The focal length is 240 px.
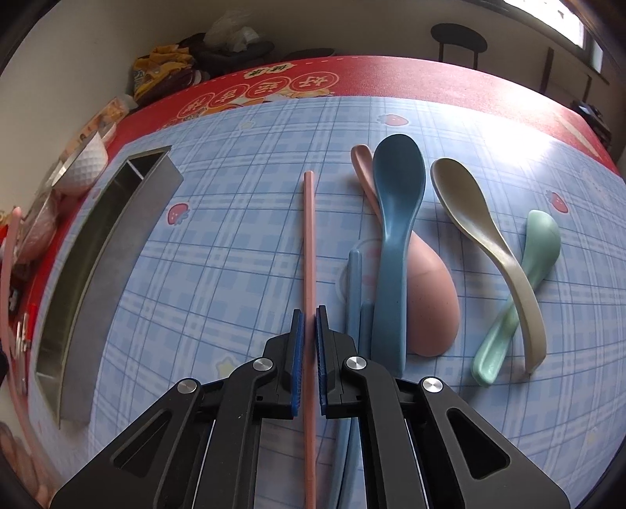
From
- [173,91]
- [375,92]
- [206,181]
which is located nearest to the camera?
[206,181]

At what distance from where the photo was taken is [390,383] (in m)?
0.066

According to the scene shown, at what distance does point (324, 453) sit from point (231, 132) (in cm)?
30.1

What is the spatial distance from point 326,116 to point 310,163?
79mm

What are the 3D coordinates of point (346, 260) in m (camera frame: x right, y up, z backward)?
(0.022, 0.000, -0.141)

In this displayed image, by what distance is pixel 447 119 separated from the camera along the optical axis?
0.622ft

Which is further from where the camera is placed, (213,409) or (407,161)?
(407,161)

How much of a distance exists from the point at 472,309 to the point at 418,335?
0.135ft

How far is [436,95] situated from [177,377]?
14.97 inches

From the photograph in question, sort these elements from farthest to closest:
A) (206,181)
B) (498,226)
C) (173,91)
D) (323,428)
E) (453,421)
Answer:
(173,91), (206,181), (498,226), (323,428), (453,421)

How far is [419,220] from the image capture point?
0.470 ft

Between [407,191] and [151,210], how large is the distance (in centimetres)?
20.9

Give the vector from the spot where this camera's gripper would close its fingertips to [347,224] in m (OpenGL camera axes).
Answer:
(0.023, 0.059, -0.023)

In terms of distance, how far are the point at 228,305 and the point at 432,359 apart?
0.121 metres

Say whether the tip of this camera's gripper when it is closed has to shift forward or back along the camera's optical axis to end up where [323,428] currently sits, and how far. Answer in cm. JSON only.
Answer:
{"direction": "back", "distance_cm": 2.9}

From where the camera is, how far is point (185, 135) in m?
0.270

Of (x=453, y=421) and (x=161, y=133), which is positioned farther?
(x=161, y=133)

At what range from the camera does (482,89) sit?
0.717ft

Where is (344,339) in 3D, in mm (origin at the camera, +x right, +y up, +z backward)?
(14, -32, -95)

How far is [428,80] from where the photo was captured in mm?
239

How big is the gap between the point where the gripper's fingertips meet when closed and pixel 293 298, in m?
0.019

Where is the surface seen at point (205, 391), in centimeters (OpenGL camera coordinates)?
(-3.5, -4.4, -6.8)

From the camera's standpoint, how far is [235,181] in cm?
19.4

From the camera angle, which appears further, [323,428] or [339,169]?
[339,169]

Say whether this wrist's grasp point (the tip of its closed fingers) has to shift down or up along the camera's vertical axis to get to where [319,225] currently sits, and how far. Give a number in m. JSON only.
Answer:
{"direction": "up", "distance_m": 0.059}

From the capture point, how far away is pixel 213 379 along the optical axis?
0.121m

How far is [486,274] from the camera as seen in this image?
11.7cm
